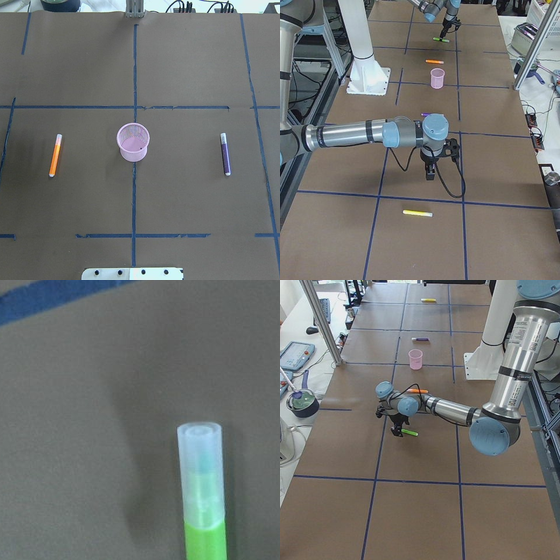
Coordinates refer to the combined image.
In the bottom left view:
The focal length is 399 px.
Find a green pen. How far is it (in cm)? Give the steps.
Location: (206, 522)
Endpoints: (183, 508), (224, 506)
Size in pixels = sqrt((224 - 183)^2 + (508 - 506)^2) = 41 px
Actual size: about 1.5 cm
Depth = focal length * actual size / size in pixels = 399 * 1.5 / 41 = 14.6 cm
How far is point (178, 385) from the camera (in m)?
0.147
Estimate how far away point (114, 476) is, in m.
0.155
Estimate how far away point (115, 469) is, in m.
0.155
